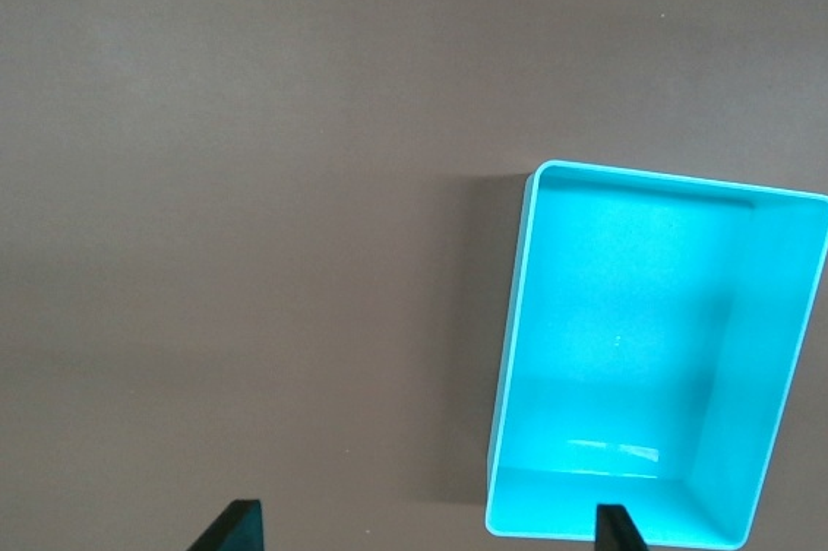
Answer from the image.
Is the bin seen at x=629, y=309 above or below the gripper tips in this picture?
Above
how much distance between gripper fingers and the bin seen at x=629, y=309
About 421 millimeters
